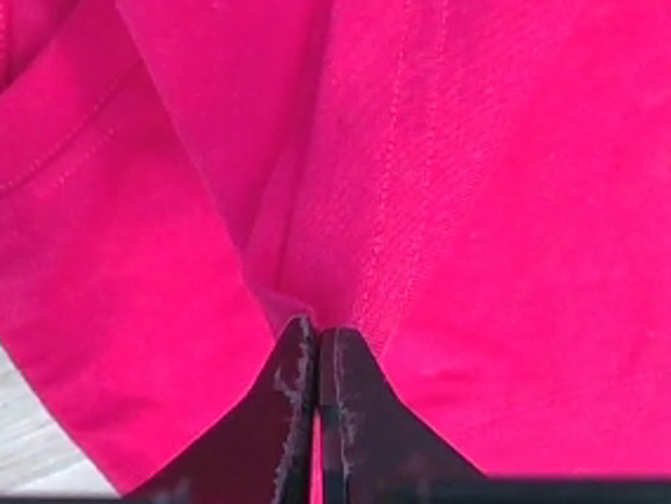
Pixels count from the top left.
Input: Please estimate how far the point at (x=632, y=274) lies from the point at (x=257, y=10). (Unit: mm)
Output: About 124 mm.
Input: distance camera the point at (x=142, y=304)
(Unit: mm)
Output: Its depth is about 241 mm.
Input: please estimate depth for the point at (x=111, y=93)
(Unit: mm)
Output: About 225 mm from the camera.
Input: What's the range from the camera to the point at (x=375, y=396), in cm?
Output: It's 10.8 cm away.
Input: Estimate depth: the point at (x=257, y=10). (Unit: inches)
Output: Approximately 8.5 in.
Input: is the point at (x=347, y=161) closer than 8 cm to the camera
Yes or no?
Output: No.
